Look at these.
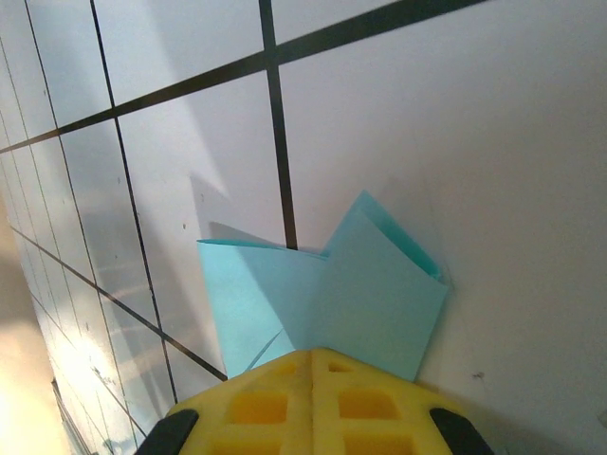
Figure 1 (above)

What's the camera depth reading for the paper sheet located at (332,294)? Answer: ~3.3 in
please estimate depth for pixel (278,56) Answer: ~3.1 in
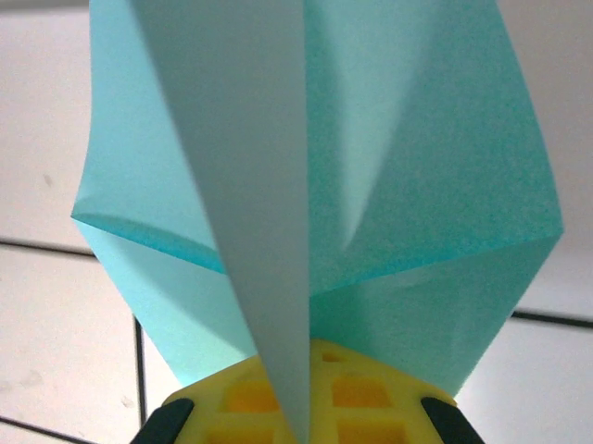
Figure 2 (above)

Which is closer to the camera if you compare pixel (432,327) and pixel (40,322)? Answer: pixel (432,327)
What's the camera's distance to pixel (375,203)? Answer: ~3.5 in
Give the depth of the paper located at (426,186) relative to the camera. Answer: ~3.5 in
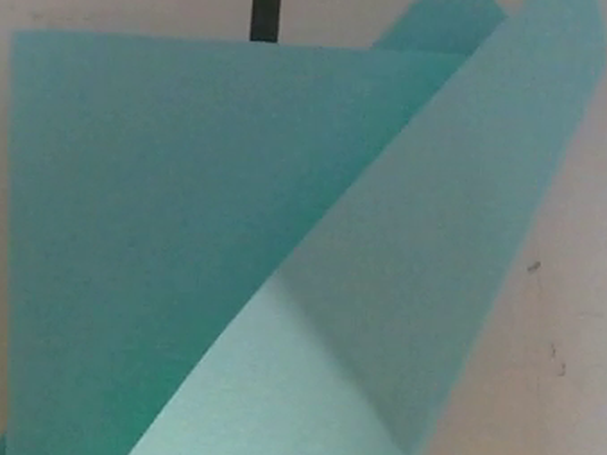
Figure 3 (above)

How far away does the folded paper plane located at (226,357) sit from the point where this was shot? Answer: ~3.7 in
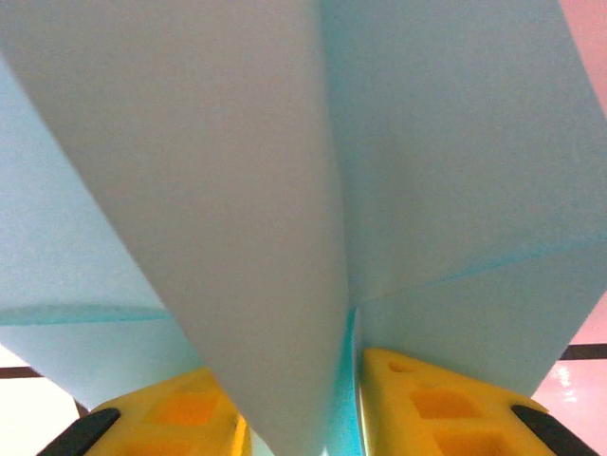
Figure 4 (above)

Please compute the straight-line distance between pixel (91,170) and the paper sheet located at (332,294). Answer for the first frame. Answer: ~6.5 in
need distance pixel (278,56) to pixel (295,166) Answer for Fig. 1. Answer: ~0.9 in
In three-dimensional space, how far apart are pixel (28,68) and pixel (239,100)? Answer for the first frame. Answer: ~8.9 in
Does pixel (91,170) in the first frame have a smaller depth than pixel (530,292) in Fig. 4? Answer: no
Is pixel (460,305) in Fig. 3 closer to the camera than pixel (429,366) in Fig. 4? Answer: no
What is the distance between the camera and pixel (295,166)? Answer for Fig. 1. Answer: ~3.3 in
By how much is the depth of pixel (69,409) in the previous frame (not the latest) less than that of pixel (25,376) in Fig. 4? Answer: 1.0 in
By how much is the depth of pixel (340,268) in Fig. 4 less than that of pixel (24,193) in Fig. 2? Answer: 2.6 in
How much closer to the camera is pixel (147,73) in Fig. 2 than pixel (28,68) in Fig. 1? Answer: 4.2 in
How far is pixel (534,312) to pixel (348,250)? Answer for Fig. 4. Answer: ~1.9 in
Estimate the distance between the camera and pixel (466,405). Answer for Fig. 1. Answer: ~2.6 in
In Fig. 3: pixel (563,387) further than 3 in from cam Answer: yes
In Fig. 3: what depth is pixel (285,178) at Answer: ~3.8 in
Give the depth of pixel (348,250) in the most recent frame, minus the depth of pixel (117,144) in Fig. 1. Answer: -2.4 in
